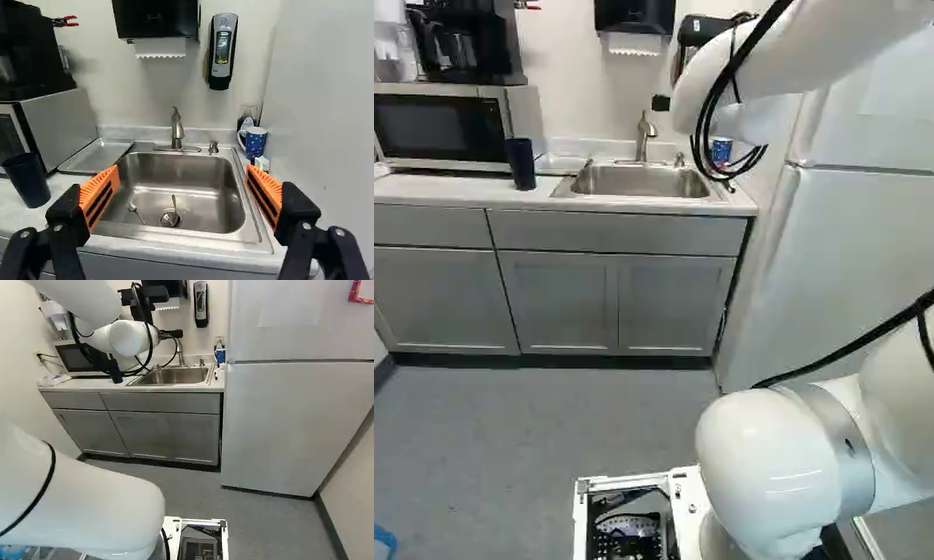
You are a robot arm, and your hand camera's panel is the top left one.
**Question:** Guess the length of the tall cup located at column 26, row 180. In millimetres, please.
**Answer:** 182 mm

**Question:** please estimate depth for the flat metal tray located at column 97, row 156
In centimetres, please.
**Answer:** 81.2 cm

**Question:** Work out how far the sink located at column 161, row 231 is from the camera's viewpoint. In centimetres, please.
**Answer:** 44.7 cm

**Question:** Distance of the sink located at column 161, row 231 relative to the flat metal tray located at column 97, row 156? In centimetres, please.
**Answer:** 54.1 cm

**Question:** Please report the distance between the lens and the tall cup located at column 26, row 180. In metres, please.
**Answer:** 0.481 m

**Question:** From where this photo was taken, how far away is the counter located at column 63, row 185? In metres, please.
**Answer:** 0.619 m

